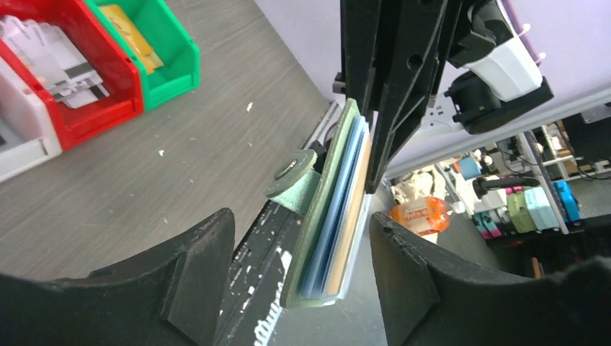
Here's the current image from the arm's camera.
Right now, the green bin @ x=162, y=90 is 16 in from the gripper tips.
